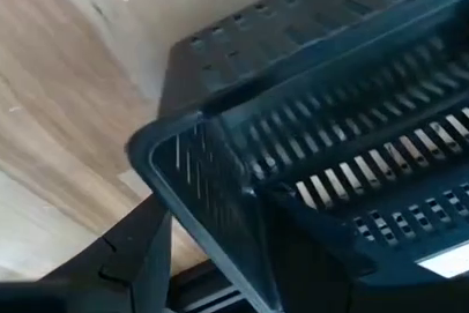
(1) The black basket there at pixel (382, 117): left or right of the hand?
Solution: right
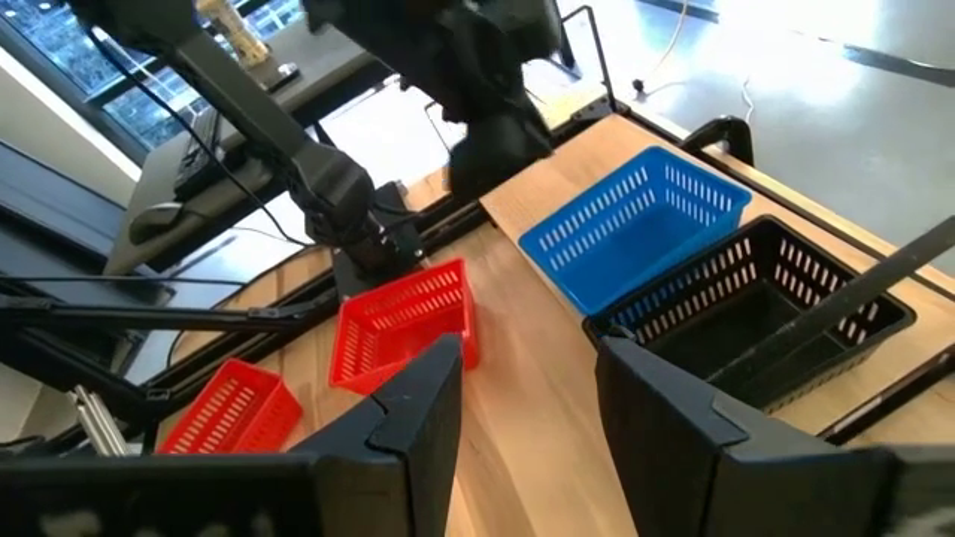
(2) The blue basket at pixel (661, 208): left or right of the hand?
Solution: right
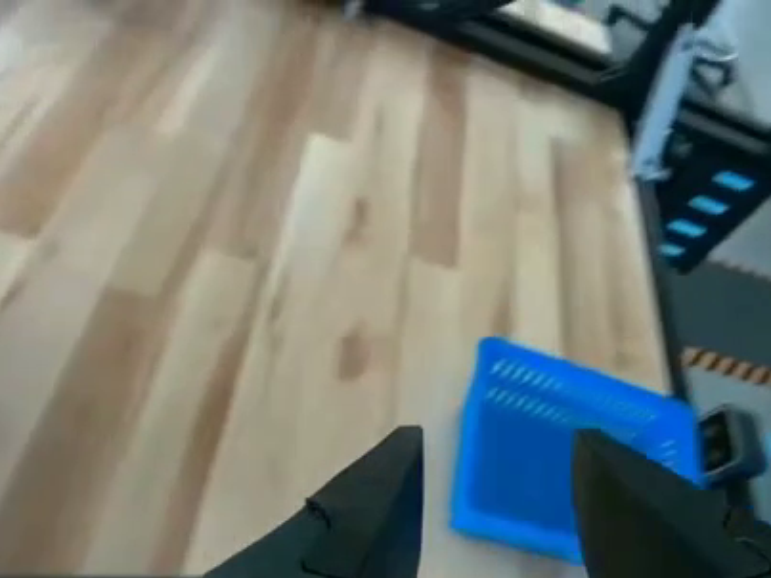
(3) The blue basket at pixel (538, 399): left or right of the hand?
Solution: right
